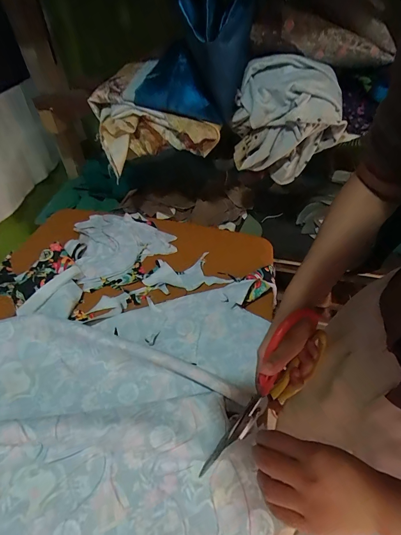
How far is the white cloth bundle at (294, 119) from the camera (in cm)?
57.2
